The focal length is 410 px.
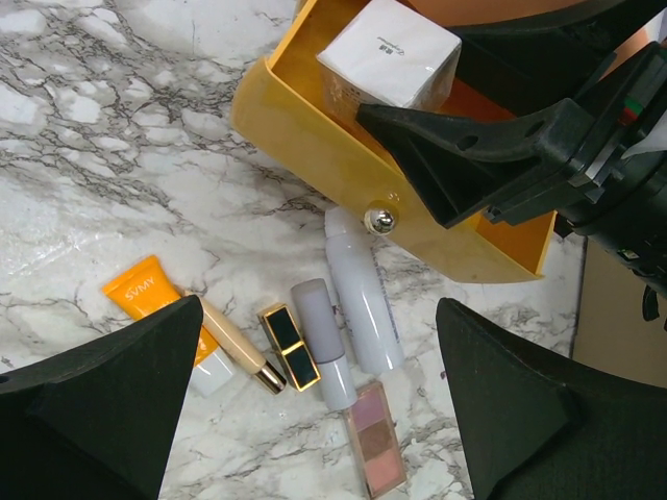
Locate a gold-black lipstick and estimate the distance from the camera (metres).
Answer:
(289,345), 0.350 metres

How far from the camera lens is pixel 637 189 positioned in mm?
160

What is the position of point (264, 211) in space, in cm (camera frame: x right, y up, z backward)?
(-6.6, 3.9, -37.2)

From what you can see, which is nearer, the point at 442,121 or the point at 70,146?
the point at 442,121

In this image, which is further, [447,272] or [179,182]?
[179,182]

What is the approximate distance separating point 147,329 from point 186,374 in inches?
1.25

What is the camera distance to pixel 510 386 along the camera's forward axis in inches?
3.45

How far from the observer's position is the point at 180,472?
327 mm

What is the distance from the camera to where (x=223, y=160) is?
35.9 centimetres

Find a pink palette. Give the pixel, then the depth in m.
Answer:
(375,436), 0.399 m

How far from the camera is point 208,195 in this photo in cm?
35.2

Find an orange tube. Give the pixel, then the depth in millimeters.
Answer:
(148, 296), 312 millimeters

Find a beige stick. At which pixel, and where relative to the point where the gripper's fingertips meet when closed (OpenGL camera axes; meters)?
(239,351), offset (-0.074, -0.061, -0.187)

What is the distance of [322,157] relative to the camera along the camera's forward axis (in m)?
0.246

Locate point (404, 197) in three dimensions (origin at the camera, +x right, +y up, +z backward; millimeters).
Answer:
(41, 35, -247)

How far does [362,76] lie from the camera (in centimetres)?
21.2

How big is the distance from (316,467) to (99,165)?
12.64 inches

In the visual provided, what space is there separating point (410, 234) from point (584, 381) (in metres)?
0.214

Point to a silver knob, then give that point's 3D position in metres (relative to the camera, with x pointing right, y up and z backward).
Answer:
(379, 220), at (0.027, 0.022, -0.259)

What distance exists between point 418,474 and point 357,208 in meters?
0.311

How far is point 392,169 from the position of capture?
22.8 centimetres

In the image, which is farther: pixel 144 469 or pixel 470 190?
pixel 470 190
